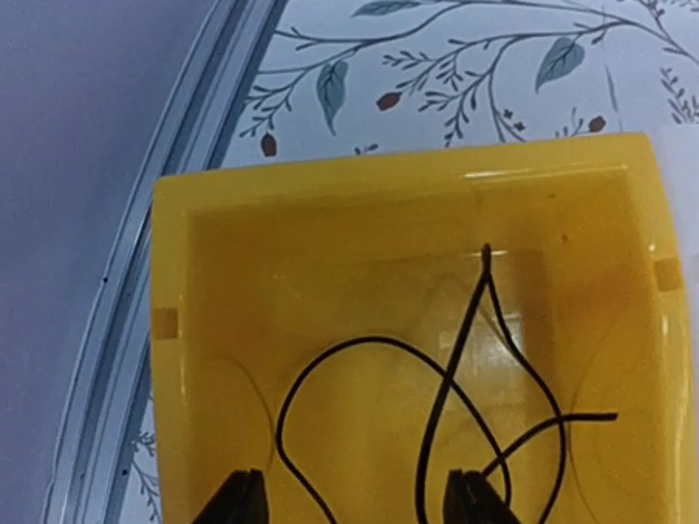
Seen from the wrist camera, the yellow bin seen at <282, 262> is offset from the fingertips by 0.8in left.
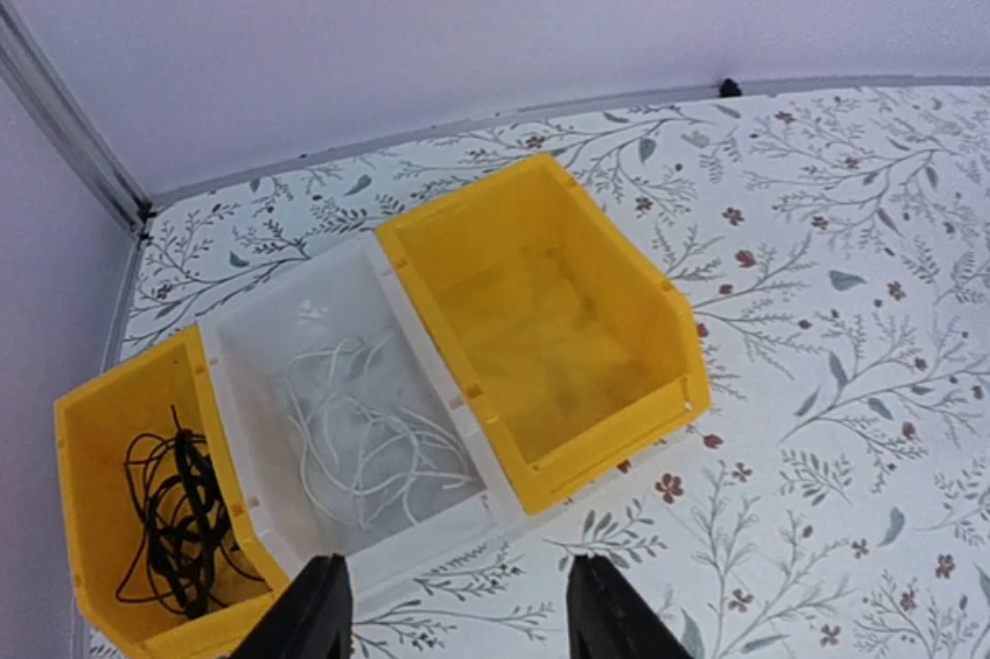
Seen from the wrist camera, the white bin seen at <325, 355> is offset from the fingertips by 3.5in left.
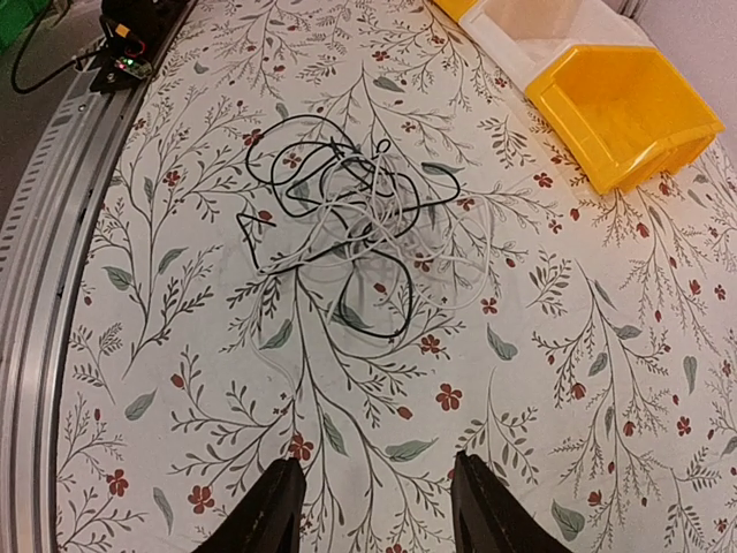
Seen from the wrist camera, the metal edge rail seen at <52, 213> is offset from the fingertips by 11.5in left.
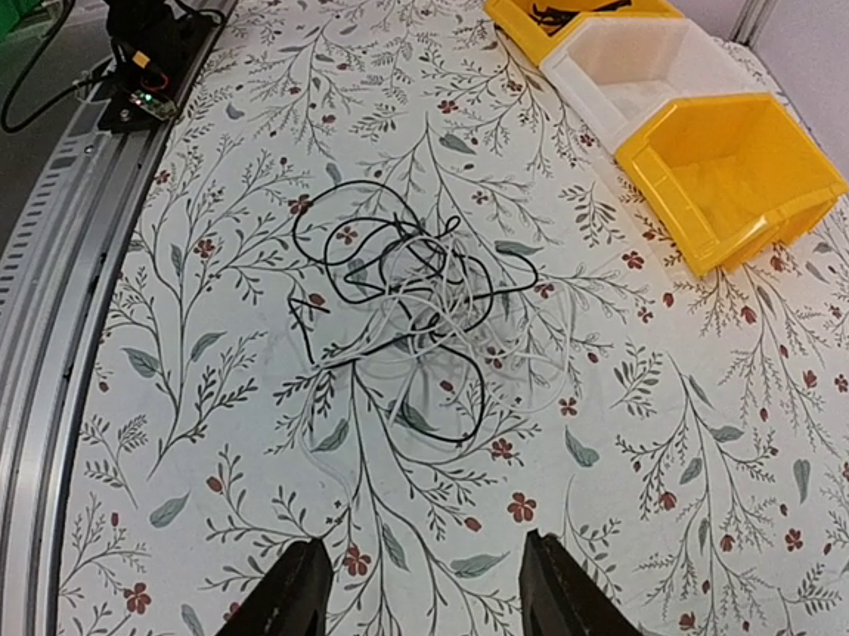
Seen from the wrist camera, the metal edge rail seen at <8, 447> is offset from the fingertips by 10.9in left.
